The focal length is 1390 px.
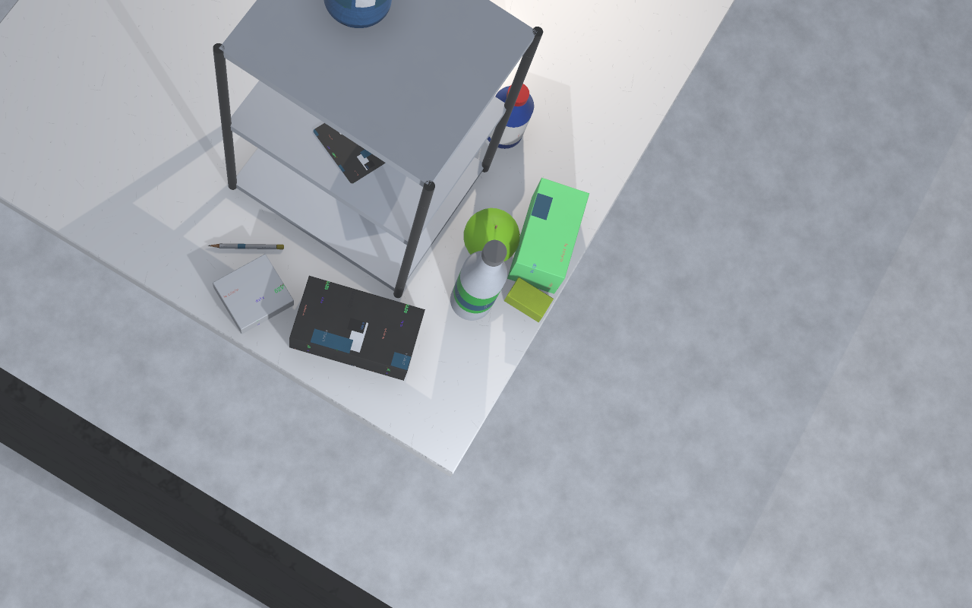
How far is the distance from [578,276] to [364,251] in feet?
3.05

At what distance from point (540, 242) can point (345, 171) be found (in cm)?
31.3

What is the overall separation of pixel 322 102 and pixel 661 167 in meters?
1.46

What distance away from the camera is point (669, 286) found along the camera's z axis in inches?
111.13

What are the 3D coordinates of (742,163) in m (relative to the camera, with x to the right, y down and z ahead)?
(0.537, -0.293, 2.917)

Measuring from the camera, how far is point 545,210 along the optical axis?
6.317 feet

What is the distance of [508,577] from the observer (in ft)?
8.61

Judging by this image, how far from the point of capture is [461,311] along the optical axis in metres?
1.93

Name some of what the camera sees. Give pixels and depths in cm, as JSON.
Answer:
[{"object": "pen", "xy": [248, 246], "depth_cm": 193.0}, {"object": "block", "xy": [528, 299], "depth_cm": 194.0}]

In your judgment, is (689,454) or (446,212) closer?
(446,212)

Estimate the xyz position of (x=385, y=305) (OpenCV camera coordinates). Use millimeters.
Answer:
(-136, 3, 1881)

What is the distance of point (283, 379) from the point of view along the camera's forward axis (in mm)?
2664

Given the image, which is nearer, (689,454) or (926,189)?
(689,454)

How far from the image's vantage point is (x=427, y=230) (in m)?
1.96

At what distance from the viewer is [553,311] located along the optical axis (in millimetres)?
2775

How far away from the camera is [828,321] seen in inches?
112.24

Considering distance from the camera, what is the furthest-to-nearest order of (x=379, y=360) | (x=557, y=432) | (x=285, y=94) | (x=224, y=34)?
(x=557, y=432)
(x=224, y=34)
(x=379, y=360)
(x=285, y=94)

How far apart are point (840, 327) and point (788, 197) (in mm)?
291
